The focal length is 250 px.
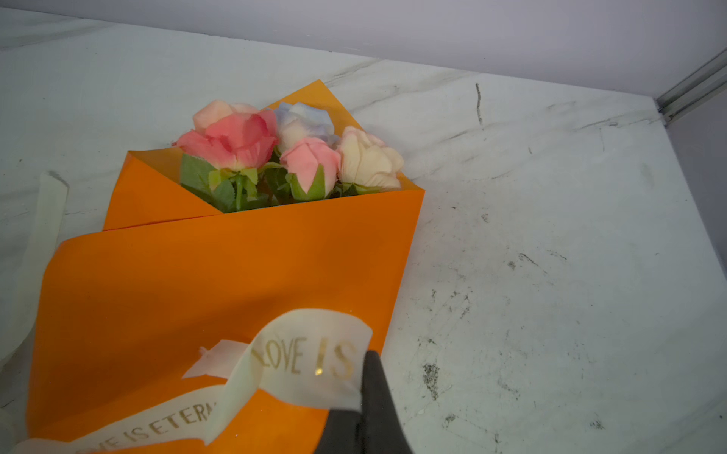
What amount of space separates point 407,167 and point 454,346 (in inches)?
7.44

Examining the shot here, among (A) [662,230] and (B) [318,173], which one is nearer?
(B) [318,173]

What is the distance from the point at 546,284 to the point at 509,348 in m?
0.079

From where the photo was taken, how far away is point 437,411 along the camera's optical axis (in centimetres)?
22.6

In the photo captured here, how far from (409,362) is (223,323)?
165 mm

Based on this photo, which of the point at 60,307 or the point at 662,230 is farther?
the point at 662,230

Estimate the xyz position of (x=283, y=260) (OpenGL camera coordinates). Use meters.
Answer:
(-0.065, -0.032, -0.219)

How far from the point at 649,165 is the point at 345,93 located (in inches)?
16.43

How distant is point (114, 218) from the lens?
20.8 centimetres

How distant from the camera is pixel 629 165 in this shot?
338mm

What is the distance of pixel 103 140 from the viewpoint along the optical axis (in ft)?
0.967

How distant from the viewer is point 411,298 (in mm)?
258

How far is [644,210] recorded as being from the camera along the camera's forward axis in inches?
12.40

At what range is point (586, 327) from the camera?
10.29 inches

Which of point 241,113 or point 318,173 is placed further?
point 318,173

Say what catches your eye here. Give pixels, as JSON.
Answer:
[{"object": "cream ribbon", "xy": [307, 354]}]

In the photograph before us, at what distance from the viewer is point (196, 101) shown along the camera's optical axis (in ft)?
1.060

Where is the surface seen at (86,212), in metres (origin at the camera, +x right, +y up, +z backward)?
(-0.284, 0.007, -0.265)
